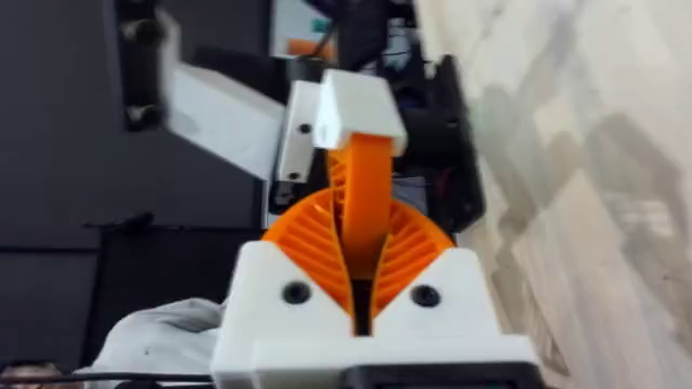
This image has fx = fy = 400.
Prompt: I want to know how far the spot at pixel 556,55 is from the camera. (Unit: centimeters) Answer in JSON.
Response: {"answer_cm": 29.3}

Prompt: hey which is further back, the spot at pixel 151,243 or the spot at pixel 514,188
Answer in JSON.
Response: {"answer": "spot at pixel 151,243"}

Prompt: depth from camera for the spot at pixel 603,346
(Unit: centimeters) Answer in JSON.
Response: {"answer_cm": 24.4}

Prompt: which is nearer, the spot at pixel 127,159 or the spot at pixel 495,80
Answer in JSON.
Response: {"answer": "spot at pixel 495,80"}

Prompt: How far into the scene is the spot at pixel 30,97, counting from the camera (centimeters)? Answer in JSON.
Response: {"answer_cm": 140.6}

